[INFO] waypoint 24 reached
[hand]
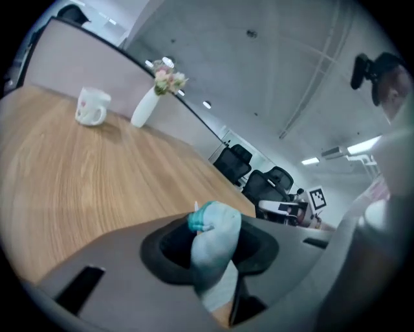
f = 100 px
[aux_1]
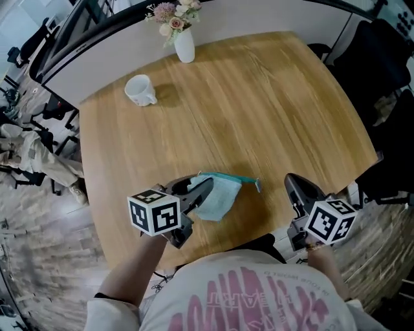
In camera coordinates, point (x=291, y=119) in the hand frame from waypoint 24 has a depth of 2.6 m.
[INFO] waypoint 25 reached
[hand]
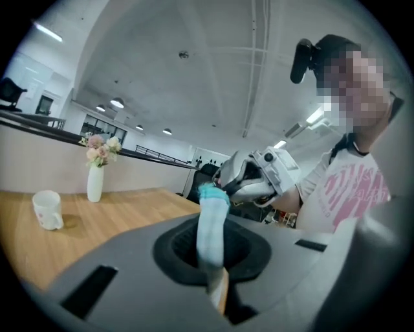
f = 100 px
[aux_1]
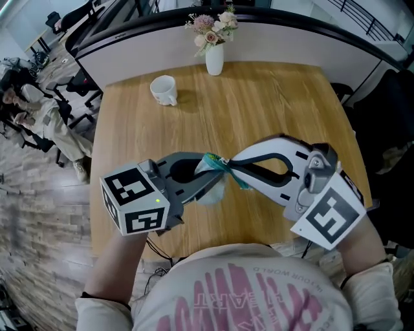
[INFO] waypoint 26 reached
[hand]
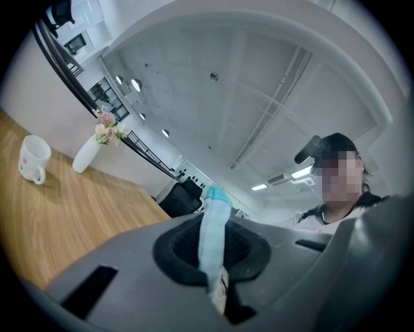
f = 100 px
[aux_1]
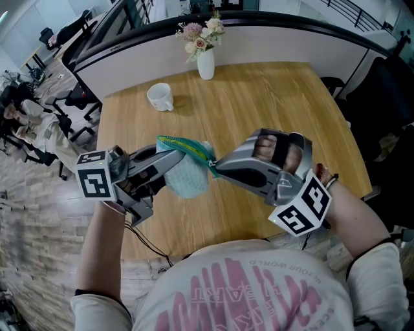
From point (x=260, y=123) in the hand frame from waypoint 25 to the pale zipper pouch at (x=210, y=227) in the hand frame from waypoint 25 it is 4.3 m.
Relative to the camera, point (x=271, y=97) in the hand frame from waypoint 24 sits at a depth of 2.6 m.
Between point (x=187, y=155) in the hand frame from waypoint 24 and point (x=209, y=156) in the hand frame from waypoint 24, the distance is 0.9 m.
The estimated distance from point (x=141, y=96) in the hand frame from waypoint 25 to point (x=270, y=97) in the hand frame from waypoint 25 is 5.1 m.
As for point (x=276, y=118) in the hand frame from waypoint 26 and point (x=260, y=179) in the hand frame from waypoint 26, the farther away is point (x=260, y=179) in the hand frame from waypoint 26.
